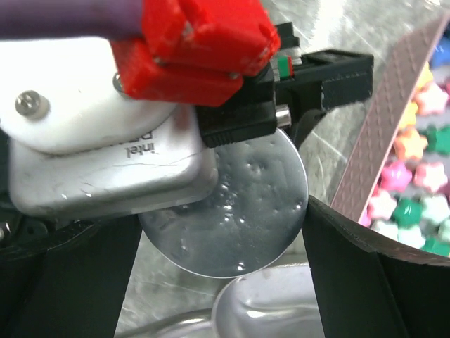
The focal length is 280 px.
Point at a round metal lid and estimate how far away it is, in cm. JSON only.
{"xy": [228, 235], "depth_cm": 13.2}
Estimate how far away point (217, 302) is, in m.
0.248
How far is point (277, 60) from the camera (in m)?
0.102
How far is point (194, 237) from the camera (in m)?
0.133
